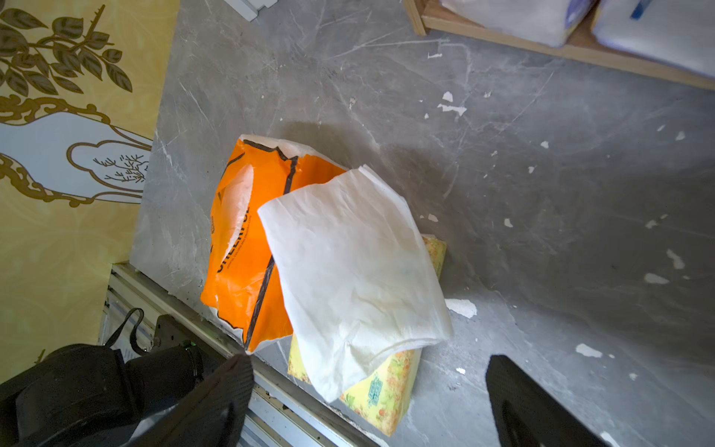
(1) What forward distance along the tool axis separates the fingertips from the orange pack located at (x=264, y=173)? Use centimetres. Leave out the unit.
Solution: 13.0
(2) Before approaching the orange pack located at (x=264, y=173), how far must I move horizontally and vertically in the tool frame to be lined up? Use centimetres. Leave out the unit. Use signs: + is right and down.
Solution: (-8.1, -3.4)
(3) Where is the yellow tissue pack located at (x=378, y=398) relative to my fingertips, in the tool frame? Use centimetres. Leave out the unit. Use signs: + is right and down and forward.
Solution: (0.7, 7.4, 3.4)
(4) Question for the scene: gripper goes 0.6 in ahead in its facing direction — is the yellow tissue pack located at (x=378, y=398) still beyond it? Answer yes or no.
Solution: Yes
